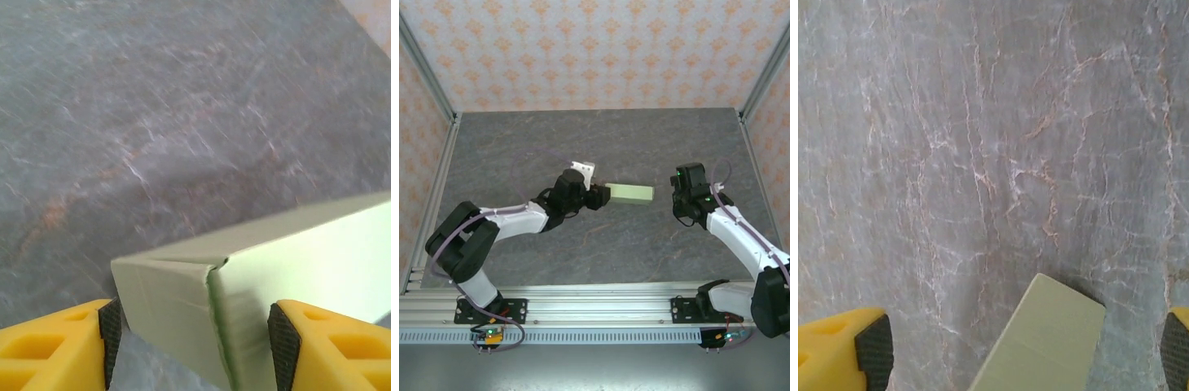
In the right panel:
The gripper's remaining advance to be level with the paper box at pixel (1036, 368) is 1.8 inches.
